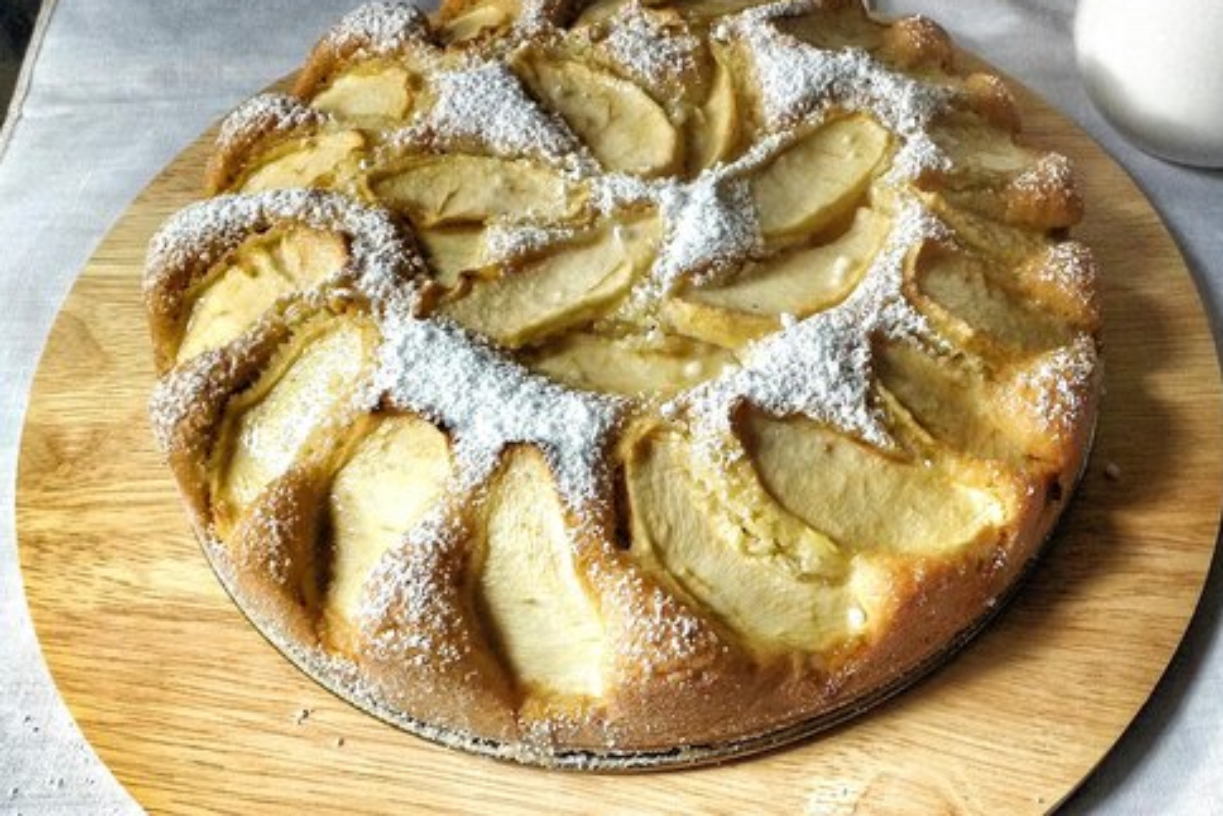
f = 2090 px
What's the depth to the round cake located at (622, 360)?
Answer: 52.6 cm
How far off is the surface at (271, 354) from whoever took this picture?
Answer: 52.4 cm
How far back from the lens is the surface at (948, 658)?
Answer: 51.5 cm
i need the depth for the surface at (721, 21)
Answer: 60.0 cm
Please report the distance between the lens and the surface at (554, 210).
Answer: 54.8 cm
Estimate how far the round cake located at (622, 360) lies from the surface at (948, 658) in the physical scene.
Answer: 11.0 cm
Distance of the surface at (271, 354) relative to the surface at (554, 210)?
Answer: 8.2 cm
